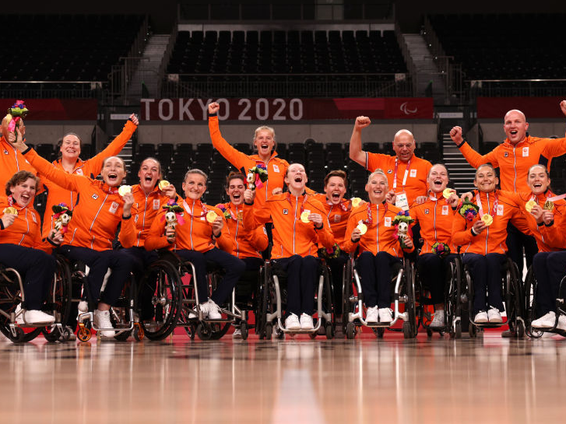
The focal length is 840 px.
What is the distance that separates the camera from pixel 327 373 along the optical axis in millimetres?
3198

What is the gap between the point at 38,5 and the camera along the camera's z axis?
75.0 ft

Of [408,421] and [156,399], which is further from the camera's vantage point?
[156,399]

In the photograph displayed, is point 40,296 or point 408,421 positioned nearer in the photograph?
point 408,421

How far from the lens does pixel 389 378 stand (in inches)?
118

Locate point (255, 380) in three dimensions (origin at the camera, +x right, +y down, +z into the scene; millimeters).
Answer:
(-96, 592, 2978)

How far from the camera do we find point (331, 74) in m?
16.7

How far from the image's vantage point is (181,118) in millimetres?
16061

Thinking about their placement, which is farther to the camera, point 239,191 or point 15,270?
point 239,191

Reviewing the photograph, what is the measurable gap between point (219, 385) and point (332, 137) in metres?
14.3

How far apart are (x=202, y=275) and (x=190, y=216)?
526 millimetres

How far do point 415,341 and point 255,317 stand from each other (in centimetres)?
124

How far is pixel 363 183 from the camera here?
1367 cm

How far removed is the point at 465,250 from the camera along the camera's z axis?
662 centimetres

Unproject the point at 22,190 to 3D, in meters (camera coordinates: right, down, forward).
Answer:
(-1.82, -0.15, 5.95)

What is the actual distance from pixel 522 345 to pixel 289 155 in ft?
32.7

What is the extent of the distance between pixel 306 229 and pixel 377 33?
16.0 meters

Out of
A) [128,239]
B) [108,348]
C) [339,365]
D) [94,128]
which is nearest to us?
[339,365]

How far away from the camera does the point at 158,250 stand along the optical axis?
6.39 meters

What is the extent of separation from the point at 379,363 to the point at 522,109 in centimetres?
1326

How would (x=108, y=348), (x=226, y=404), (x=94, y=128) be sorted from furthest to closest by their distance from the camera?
(x=94, y=128)
(x=108, y=348)
(x=226, y=404)

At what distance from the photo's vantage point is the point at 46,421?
2.01 meters

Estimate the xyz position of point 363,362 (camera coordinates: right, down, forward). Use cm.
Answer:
(35, 67, 373)
